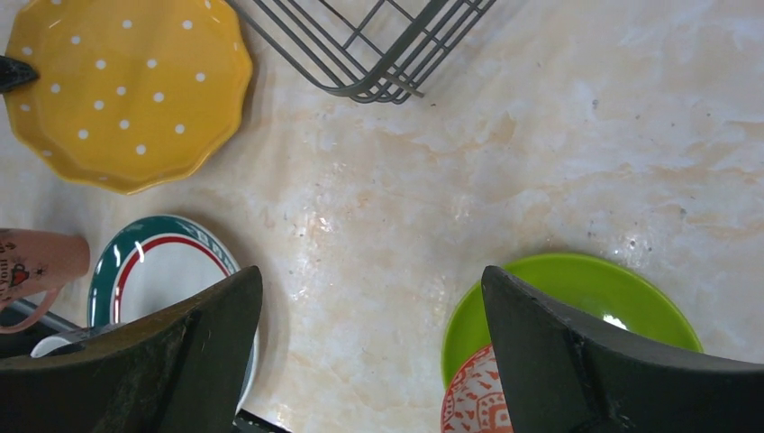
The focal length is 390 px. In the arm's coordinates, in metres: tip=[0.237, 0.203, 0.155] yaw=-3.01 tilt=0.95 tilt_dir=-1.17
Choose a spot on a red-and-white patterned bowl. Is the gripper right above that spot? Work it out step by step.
Red-and-white patterned bowl: pixel (476, 414)
Where the gripper would land: (443, 254)
Error right in the image ≈ 0.025 m
Error up in the image ≈ -0.101 m
Image right, in the arm's axes = (cos(yaw), sin(yaw)) = (cos(-3.01), sin(-3.01)) = (-0.991, -0.131)
Image up, in the arm's axes = (-sin(yaw), cos(yaw)) = (0.131, -0.991)
Move = error right × image right + error up × image up = 0.025 × (-0.991, -0.131) + (-0.101) × (0.131, -0.991) = (-0.038, 0.097) m
New position = tip + move = (0.237, 0.203) + (-0.038, 0.097) = (0.199, 0.300) m
Length of the move = √((-0.038)² + 0.097²) = 0.104 m
Lined up (within 0.02 m)? 0.104 ≥ 0.02, so no
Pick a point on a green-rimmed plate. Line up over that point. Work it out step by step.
Green-rimmed plate: pixel (590, 283)
Where the gripper would land: (443, 254)
Error right in the image ≈ 0.095 m
Error up in the image ≈ -0.017 m
Image right, in the arm's axes = (cos(yaw), sin(yaw)) = (cos(-3.01), sin(-3.01)) = (-0.991, -0.131)
Image up, in the arm's axes = (-sin(yaw), cos(yaw)) = (0.131, -0.991)
Move = error right × image right + error up × image up = 0.095 × (-0.991, -0.131) + (-0.017) × (0.131, -0.991) = (-0.096, 0.004) m
New position = tip + move = (0.237, 0.203) + (-0.096, 0.004) = (0.141, 0.207) m
Length of the move = √((-0.096)² + 0.004²) = 0.096 m
Already lined up (within 0.02 m)? 0.096 ≥ 0.02, so no
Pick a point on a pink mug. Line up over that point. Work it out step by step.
Pink mug: pixel (43, 256)
Where the gripper would land: (443, 254)
Error right in the image ≈ -0.368 m
Error up in the image ≈ -0.008 m
Image right, in the arm's axes = (cos(yaw), sin(yaw)) = (cos(-3.01), sin(-3.01)) = (-0.991, -0.131)
Image up, in the arm's axes = (-sin(yaw), cos(yaw)) = (0.131, -0.991)
Move = error right × image right + error up × image up = -0.368 × (-0.991, -0.131) + (-0.008) × (0.131, -0.991) = (0.364, 0.056) m
New position = tip + move = (0.237, 0.203) + (0.364, 0.056) = (0.601, 0.259) m
Length of the move = √(0.364² + 0.056²) = 0.368 m
Already lined up (within 0.02 m)? 0.368 ≥ 0.02, so no
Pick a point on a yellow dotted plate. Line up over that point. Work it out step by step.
Yellow dotted plate: pixel (125, 115)
Where the gripper would land: (443, 254)
Error right in the image ≈ -0.270 m
Error up in the image ≈ 0.117 m
Image right, in the arm's axes = (cos(yaw), sin(yaw)) = (cos(-3.01), sin(-3.01)) = (-0.991, -0.131)
Image up, in the arm's axes = (-sin(yaw), cos(yaw)) = (0.131, -0.991)
Move = error right × image right + error up × image up = -0.270 × (-0.991, -0.131) + 0.117 × (0.131, -0.991) = (0.283, -0.081) m
New position = tip + move = (0.237, 0.203) + (0.283, -0.081) = (0.520, 0.122) m
Length of the move = √(0.283² + (-0.081)²) = 0.294 m
Already lined up (within 0.02 m)? 0.294 ≥ 0.02, so no
